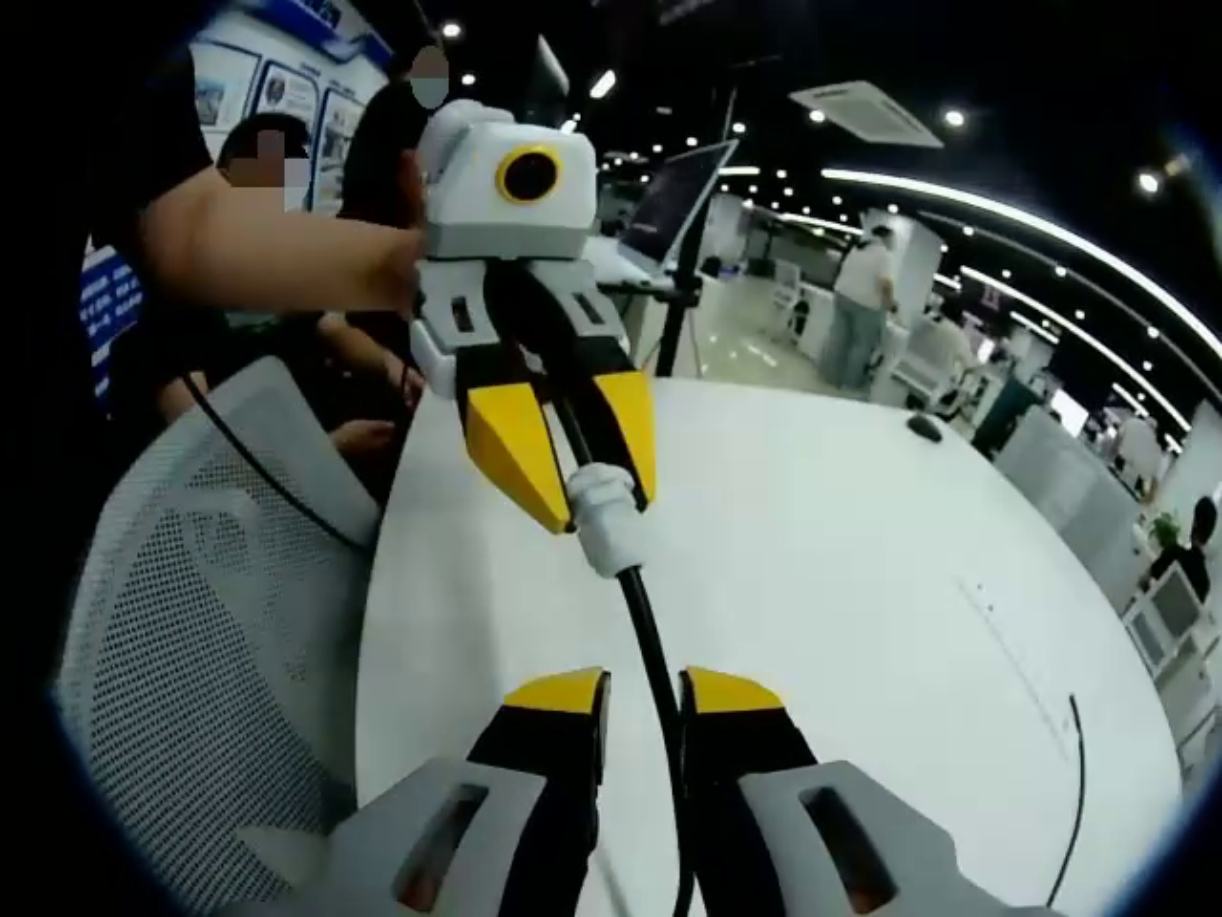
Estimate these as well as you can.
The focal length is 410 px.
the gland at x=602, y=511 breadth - 1.8cm
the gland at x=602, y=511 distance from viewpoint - 10.8cm
